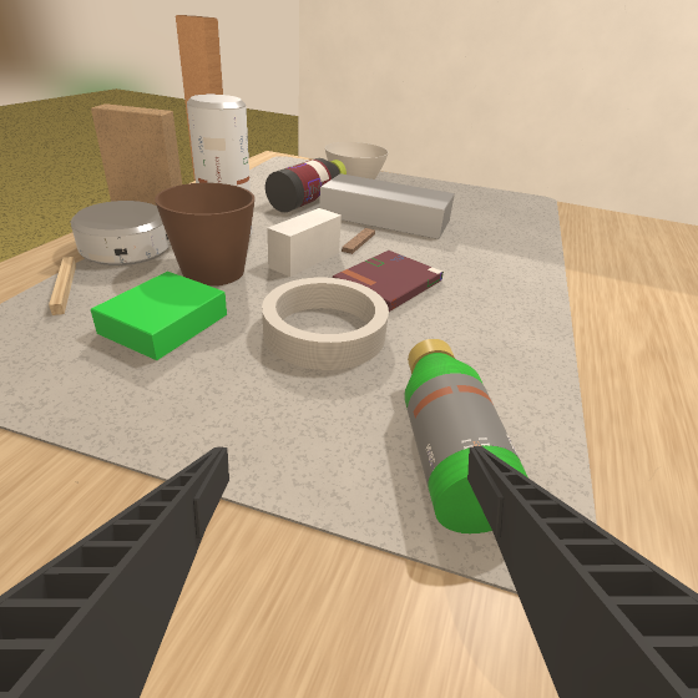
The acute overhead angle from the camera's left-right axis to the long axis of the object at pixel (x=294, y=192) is 58°.
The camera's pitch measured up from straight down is 55°.
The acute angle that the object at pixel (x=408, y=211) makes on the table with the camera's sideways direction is 20°.
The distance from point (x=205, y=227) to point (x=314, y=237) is 11.2 centimeters.
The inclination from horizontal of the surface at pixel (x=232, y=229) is 80°.
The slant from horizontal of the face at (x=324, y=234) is 90°.
